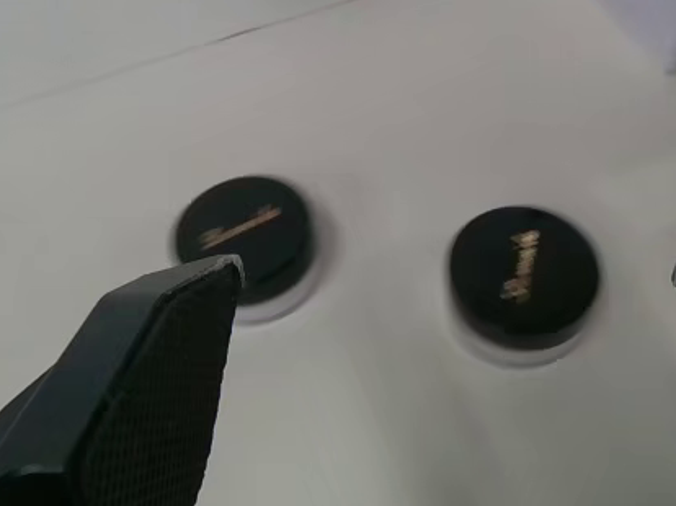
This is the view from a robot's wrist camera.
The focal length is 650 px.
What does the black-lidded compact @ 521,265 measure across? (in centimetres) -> 5.0 cm, roughly.
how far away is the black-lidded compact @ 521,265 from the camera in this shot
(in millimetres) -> 218 mm from the camera.
